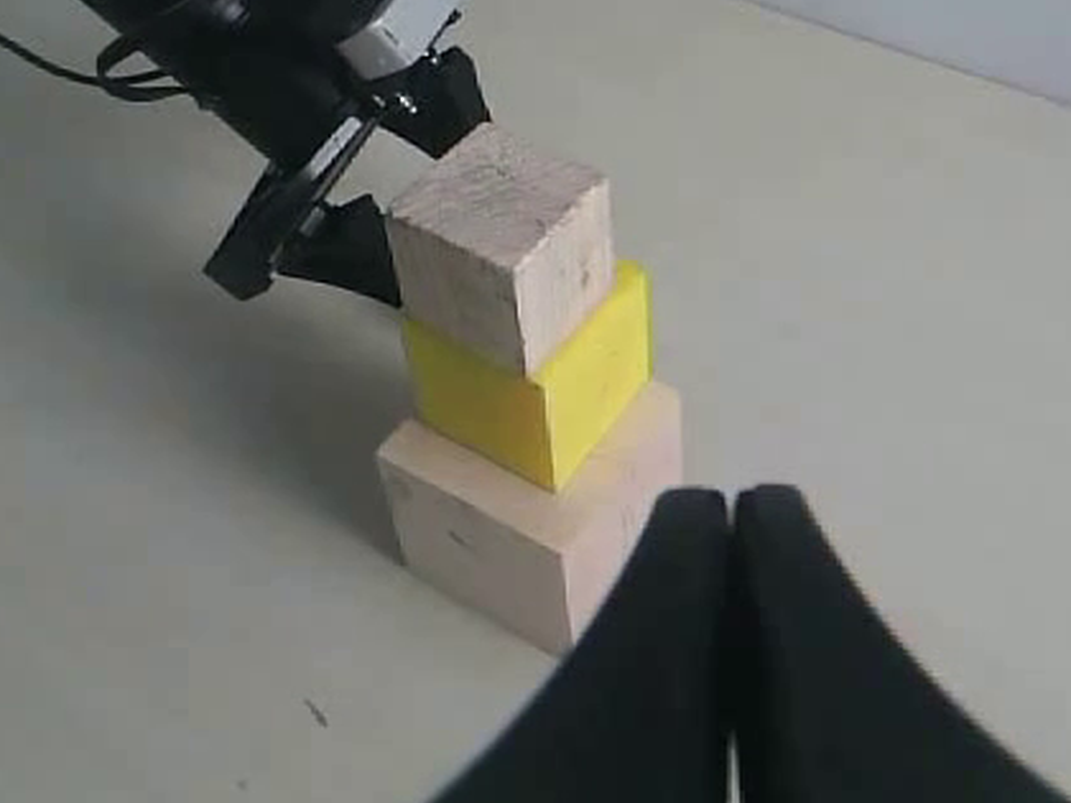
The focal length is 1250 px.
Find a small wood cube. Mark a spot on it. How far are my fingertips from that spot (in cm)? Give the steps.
Where the fingertips would meet: at (731, 587), depth ≈ 12.0 cm
Small wood cube: at (501, 230), depth ≈ 37.1 cm
Ahead = object depth - fingertip depth = 37.1 - 12.0 = 25.1 cm
Right of the fingertips ≈ -6.5 cm
Down from the fingertips ≈ -3.5 cm
Total distance = sqrt(ahead^2 + right^2 + down^2) = sqrt(25.1^2 + (-6.5)^2 + (-3.5)^2) = 26.2 cm
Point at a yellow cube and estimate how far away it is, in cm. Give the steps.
Position in the image: (541, 421)
Edge pixels: (424, 421), (647, 359)
Apparent size = sqrt((647 - 424)^2 + (421 - 359)^2) = 231 px
Actual size ≈ 8.2 cm
Distance = focal length * actual size / apparent size = 1250 * 8.2 / 231 = 44.4 cm
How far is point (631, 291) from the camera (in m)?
0.427
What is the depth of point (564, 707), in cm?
7.9
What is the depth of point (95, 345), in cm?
59.7
